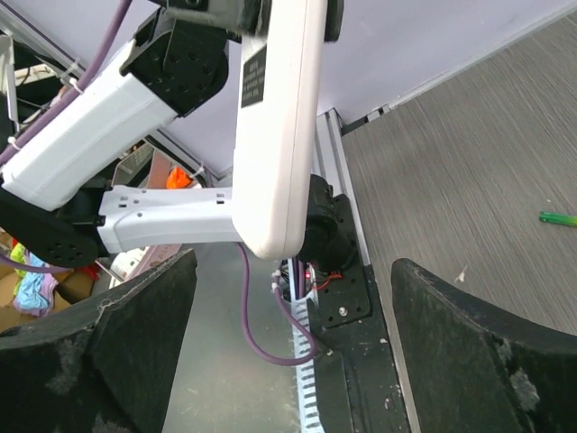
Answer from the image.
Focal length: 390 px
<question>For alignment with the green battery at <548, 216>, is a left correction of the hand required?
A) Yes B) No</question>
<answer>B</answer>
